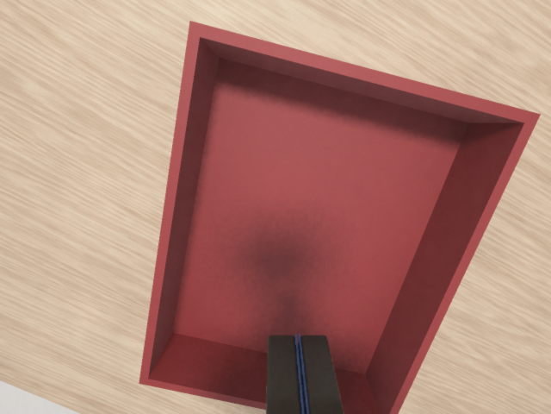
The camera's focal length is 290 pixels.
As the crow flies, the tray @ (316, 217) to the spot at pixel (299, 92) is 0.087 meters.
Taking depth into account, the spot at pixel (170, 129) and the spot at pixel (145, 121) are 0.018 meters apart.
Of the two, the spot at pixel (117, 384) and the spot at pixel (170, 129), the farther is the spot at pixel (117, 384).
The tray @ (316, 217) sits 0.215 meters from the camera.
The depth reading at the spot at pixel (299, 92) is 0.191 meters.
